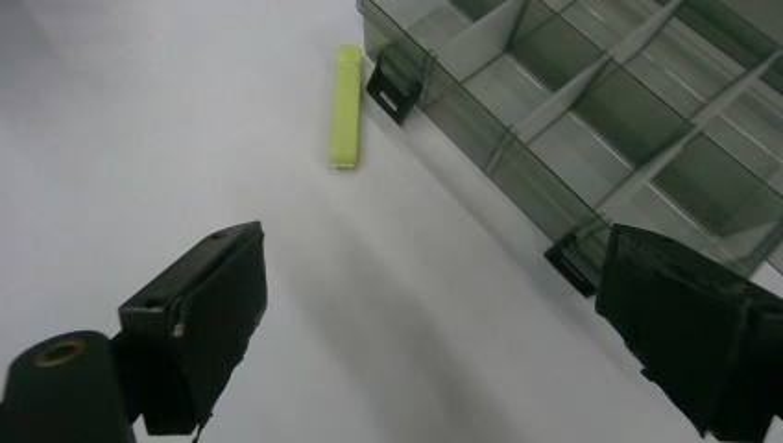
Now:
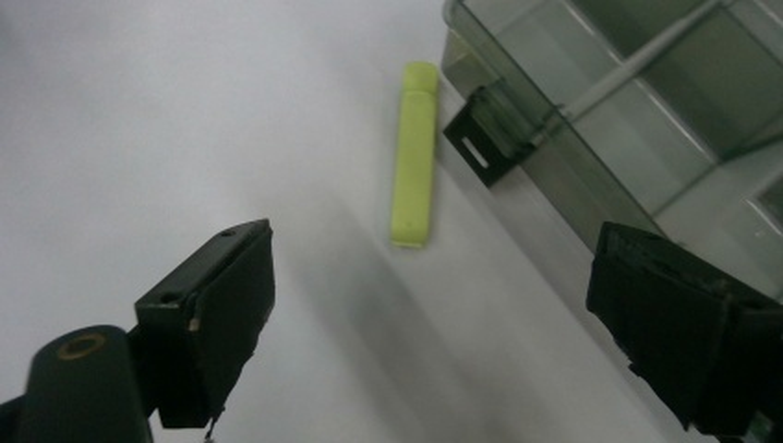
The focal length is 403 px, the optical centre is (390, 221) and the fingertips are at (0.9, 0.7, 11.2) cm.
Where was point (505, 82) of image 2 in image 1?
[398, 44]
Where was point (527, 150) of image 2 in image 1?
[416, 87]
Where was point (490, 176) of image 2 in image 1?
[399, 117]
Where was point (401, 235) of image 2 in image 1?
[337, 158]
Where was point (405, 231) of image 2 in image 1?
[339, 155]
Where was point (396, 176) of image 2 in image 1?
[332, 119]
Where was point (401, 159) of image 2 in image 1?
[335, 108]
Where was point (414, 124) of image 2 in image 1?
[345, 86]
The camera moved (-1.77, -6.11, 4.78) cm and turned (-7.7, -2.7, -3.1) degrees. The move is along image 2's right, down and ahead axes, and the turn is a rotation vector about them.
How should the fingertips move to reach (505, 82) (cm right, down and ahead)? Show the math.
Match in image 1: (398, 44)
Lens distortion: small
With the camera's turn undone = (398, 44) rotated by (7.7, 2.7, 3.1) degrees = (430, -24)
Shift in y = -24 - 82 = -106 px
Pixels from centre = -24 - 221 = -245 px
Depth = (focal length * move down - pixels from centre * move ahead) / shift = (403 * (-6.11) - (-245) * 4.78) / (-106) = (-2462.33 - (-1171.1)) / (-106) = -1291.23 / (-106) = 12.2 cm
Right of the camera = (x - centre x) * depth / focal length = (505 - 390) * 12.2 / 403 = 3.5 cm
Down from the camera = (y - centre y) * depth / focal length = (82 - 221) * 12.2 / 403 = -4.2 cm
From the fingertips = (right, down, depth) - fingertips = (3.5, -4.2, 12.2) - (0.9, 0.7, 11.2) = (2.6, -4.9, 1.0) cm
Is that point where the fingertips would close? no
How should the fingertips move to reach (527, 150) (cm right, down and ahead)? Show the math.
Match in image 1: (416, 87)
Lens distortion: small
With the camera's turn undone = (416, 87) rotated by (7.7, 2.7, 3.1) degrees = (446, 25)
Shift in y = 25 - 150 = -125 px
Pixels from centre = 25 - 221 = -196 px
Depth = (focal length * move down - pixels from centre * move ahead) / shift = (403 * (-6.11) - (-196) * 4.78) / (-125) = (-2462.33 - (-936.88)) / (-125) = -1525.45 / (-125) = 12.2 cm
Right of the camera = (x - centre x) * depth / focal length = (527 - 390) * 12.2 / 403 = 4.1 cm
Down from the camera = (y - centre y) * depth / focal length = (150 - 221) * 12.2 / 403 = -2.1 cm
From the fingertips = (right, down, depth) - fingertips = (4.1, -2.1, 12.2) - (0.9, 0.7, 11.2) = (3.2, -2.8, 1.0) cm
Is that point where the fingertips would close? no
